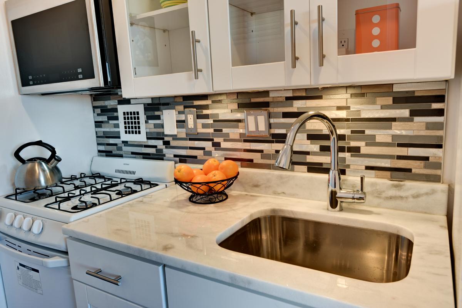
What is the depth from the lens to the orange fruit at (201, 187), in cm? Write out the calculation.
Opposite edges: (200, 174), (200, 194)
Real size across the view ≈ 8.3 cm
Apparent size = 194 - 174 = 20 px
Focal length ≈ 320 px
Distance from the camera = focal length * real size / apparent size = 320 * 8.3 / 20 = 132.8 cm
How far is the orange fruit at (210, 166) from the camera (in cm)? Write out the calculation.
Opposite edges: (202, 170), (219, 161)
Real size across the view ≈ 8.3 cm
Apparent size = sqrt((219 - 202)^2 + (170 - 161)^2) = 19 px
Distance from the camera = focal length * real size / apparent size = 320 * 8.3 / 19 = 139.8 cm
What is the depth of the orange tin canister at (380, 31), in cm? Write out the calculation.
Opposite edges: (377, 5), (377, 51)
Real size across the view ≈ 13.0 cm
Apparent size = 51 - 5 = 46 px
Distance from the camera = focal length * real size / apparent size = 320 * 13.0 / 46 = 90.4 cm
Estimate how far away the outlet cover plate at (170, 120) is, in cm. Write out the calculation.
Opposite edges: (168, 109), (170, 135)
Real size across the view ≈ 13.7 cm
Apparent size = sqrt((170 - 168)^2 + (135 - 109)^2) = 26 px
Distance from the camera = focal length * real size / apparent size = 320 * 13.7 / 26 = 168.6 cm
